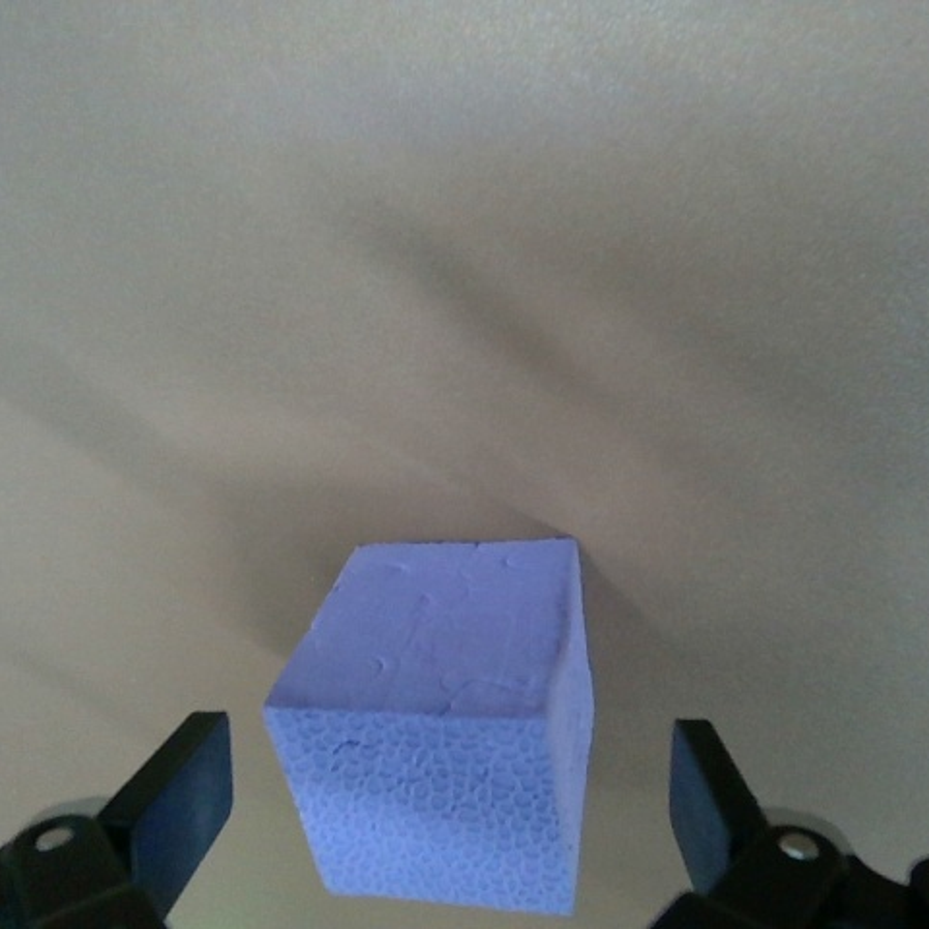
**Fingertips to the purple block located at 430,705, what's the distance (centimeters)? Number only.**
2.3

